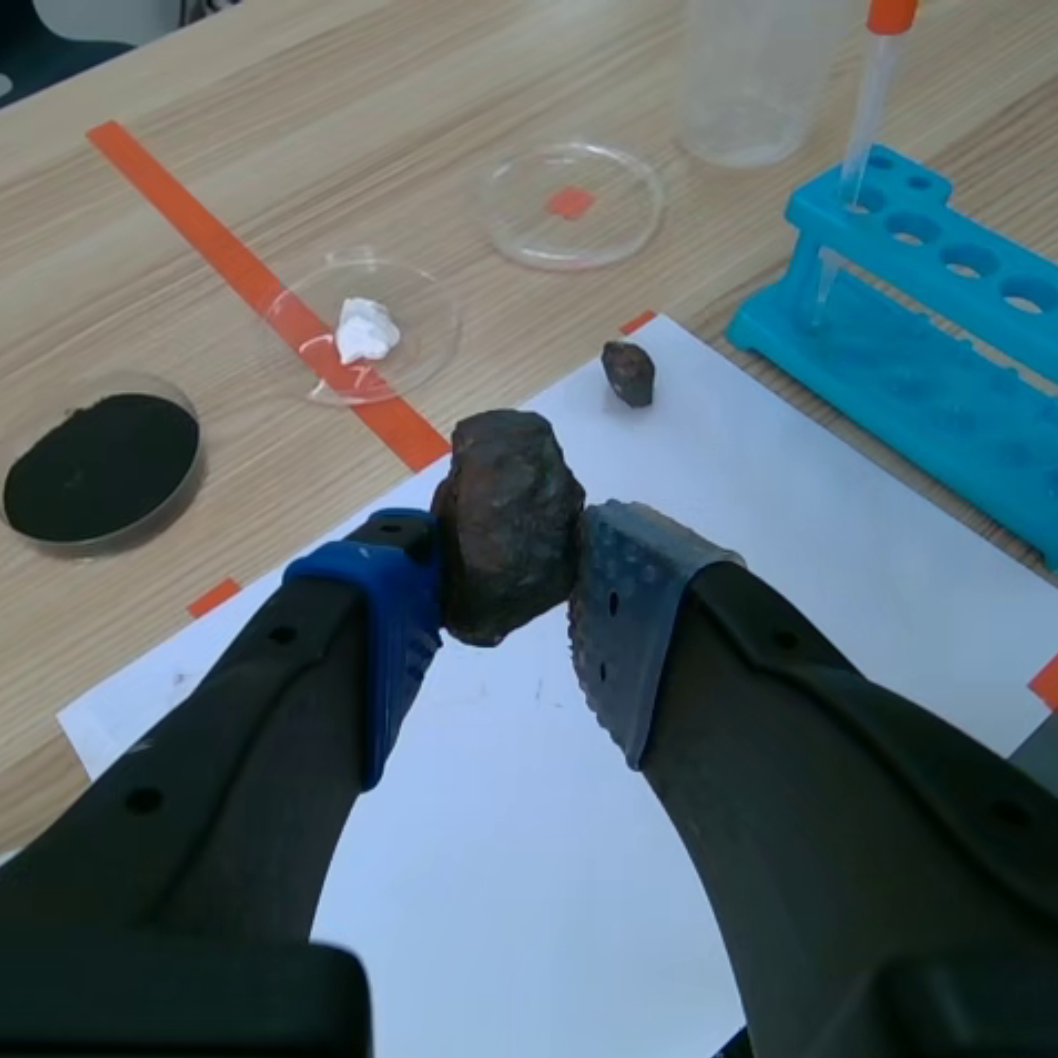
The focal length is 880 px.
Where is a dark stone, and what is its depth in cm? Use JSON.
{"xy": [506, 504], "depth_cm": 13.6}
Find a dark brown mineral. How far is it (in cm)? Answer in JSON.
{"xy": [626, 360], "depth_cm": 34.5}
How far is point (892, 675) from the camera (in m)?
0.29
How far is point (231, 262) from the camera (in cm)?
42.6
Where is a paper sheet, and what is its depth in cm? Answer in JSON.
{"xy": [513, 892], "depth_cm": 26.1}
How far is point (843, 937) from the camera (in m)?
0.08
